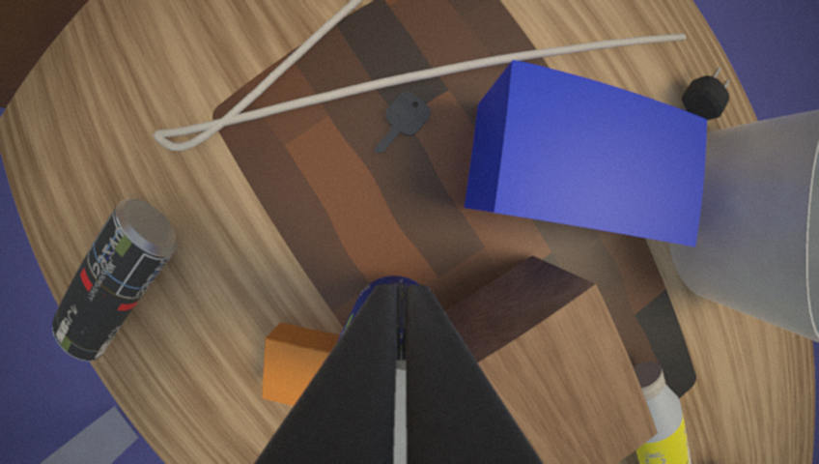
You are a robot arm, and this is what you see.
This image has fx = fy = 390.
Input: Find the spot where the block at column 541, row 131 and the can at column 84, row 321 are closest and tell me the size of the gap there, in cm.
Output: Approximately 19.6 cm.
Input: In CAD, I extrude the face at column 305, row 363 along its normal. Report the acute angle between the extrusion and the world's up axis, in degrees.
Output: Approximately 0°.
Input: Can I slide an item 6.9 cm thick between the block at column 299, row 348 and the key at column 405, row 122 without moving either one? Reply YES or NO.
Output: YES.
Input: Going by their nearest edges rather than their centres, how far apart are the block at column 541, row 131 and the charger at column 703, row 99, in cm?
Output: Approximately 6.3 cm.
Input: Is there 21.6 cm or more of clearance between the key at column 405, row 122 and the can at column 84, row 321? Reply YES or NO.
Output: NO.
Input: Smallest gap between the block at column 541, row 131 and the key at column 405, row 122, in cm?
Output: Approximately 3.0 cm.
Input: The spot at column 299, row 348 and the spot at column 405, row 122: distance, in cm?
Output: Approximately 15.5 cm.
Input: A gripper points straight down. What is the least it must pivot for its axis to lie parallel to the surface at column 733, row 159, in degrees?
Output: Approximately 1°.
